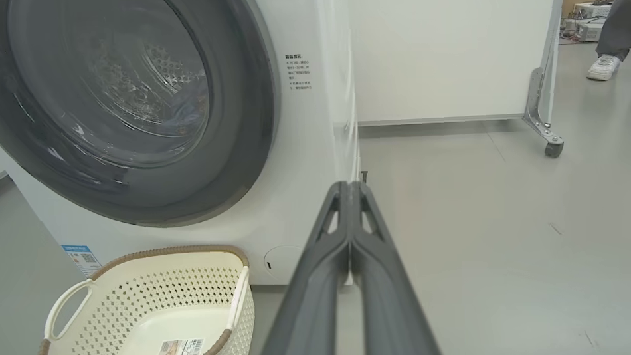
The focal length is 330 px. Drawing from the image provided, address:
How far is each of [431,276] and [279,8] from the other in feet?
1.864

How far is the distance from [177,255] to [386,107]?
2.681 feet

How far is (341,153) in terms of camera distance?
1.791 feet

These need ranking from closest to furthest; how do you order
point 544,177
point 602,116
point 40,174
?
point 40,174
point 544,177
point 602,116

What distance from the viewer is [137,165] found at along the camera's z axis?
52.4cm

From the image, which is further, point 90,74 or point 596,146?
point 596,146

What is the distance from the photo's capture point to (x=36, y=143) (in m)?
0.491

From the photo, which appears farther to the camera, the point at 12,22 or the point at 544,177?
the point at 544,177

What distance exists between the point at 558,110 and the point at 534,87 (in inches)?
13.40

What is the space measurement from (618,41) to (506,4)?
1.168m

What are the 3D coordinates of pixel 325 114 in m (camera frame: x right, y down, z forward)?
(0.014, -0.089, 0.457)

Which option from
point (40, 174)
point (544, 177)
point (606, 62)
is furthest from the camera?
point (606, 62)

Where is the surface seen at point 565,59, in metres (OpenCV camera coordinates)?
(1.458, -0.692, 1.788)

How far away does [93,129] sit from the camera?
0.516 m

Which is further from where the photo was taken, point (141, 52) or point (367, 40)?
point (367, 40)

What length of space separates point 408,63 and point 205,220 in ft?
2.677

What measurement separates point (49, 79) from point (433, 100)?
3.265 ft

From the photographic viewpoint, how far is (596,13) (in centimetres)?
240.8

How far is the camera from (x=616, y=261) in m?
0.607

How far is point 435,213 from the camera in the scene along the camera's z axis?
83.3cm

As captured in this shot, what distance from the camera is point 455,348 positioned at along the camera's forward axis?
52.9 cm

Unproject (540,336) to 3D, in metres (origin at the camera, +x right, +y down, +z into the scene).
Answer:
(0.385, 0.272, 0.515)

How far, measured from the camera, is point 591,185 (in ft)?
2.673
